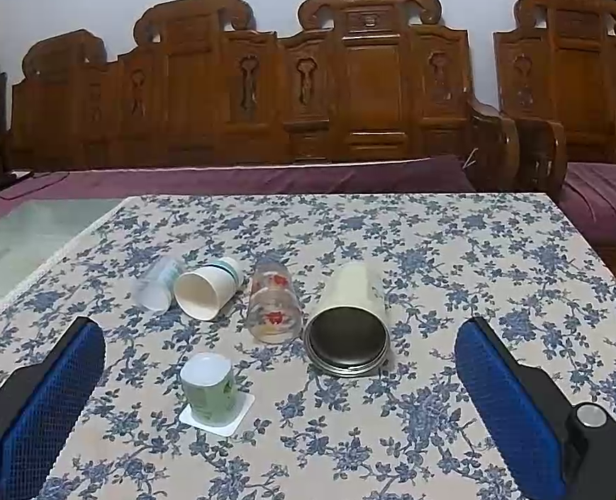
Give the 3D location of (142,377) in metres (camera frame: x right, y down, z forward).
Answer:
(-0.189, 0.153, 0.469)

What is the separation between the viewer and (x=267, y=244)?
0.755m

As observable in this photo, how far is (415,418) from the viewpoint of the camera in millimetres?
399

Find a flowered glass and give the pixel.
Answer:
(273, 302)

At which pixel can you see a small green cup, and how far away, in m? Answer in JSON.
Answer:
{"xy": [206, 387], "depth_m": 0.379}

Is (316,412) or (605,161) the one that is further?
(605,161)

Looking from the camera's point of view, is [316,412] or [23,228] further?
[23,228]

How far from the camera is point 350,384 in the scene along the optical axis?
453mm

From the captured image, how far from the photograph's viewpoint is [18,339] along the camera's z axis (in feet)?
1.710

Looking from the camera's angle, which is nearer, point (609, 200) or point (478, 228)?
point (478, 228)

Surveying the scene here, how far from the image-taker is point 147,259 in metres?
0.730

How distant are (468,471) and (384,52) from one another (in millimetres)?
1410

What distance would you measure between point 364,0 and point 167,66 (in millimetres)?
817

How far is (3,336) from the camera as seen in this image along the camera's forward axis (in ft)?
1.691

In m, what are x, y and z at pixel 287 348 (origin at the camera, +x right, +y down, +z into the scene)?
(-0.023, 0.118, 0.511)

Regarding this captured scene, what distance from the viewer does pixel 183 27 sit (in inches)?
59.68

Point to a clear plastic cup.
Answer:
(157, 282)

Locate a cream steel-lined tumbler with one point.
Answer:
[348,318]

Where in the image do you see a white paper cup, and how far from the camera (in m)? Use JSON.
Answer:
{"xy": [206, 288], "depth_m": 0.550}

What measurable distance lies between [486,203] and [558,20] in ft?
3.276

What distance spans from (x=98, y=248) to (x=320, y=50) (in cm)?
108.9

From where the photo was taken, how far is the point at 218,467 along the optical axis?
361 mm
